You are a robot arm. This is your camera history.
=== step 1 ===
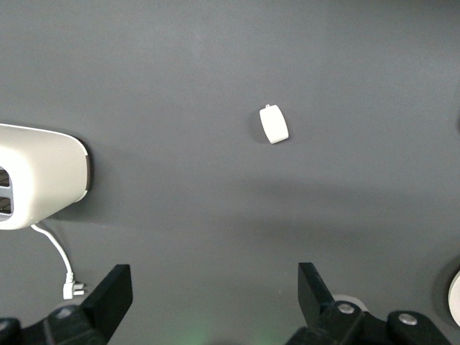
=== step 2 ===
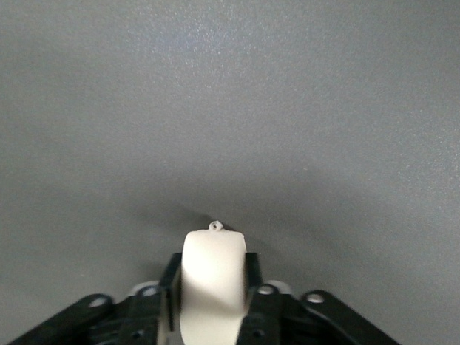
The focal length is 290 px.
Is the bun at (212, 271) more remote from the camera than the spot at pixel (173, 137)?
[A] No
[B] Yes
A
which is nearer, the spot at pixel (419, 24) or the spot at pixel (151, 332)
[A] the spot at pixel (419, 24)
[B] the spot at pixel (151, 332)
B
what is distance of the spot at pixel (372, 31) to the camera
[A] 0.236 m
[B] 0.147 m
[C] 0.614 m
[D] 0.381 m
B
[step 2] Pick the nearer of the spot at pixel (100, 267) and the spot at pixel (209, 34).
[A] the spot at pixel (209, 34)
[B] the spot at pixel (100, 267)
A
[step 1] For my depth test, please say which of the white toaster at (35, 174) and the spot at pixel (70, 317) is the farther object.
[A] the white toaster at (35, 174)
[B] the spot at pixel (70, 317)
A
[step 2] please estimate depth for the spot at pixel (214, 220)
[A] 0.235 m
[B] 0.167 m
B
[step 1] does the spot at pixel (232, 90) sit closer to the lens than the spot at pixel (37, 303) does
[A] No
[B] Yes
B
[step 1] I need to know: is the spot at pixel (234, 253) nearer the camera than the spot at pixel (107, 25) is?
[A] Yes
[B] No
B
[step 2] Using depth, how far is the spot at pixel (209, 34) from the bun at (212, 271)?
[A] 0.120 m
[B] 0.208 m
A
